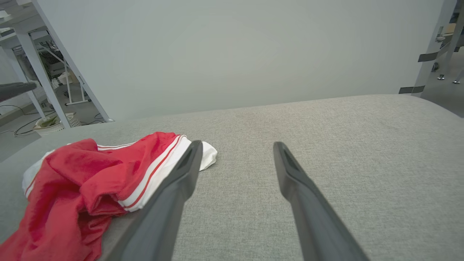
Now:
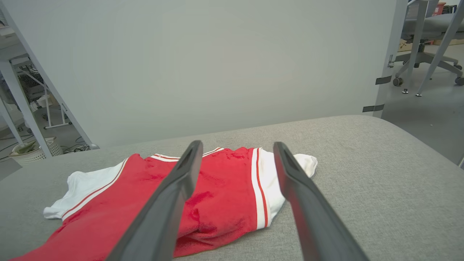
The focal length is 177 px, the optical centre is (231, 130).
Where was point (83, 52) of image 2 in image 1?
[98, 21]
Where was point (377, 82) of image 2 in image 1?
[420, 59]
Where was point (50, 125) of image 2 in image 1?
[71, 102]
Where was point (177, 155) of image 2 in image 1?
[192, 131]
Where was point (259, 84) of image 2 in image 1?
[283, 57]
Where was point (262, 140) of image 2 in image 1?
[288, 116]
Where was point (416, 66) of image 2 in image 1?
[456, 50]
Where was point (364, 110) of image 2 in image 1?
[400, 91]
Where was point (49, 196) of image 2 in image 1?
hidden
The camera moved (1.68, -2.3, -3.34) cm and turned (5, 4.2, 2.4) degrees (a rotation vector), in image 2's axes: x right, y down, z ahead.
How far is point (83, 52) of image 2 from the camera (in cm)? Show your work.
In image 1: (98, 21)
Lens distortion: too large to triangulate
Estimated depth ≈ 59.4 cm
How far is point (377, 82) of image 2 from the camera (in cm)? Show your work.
In image 1: (420, 59)
Lens distortion: too large to triangulate
Estimated depth ≈ 53.8 cm
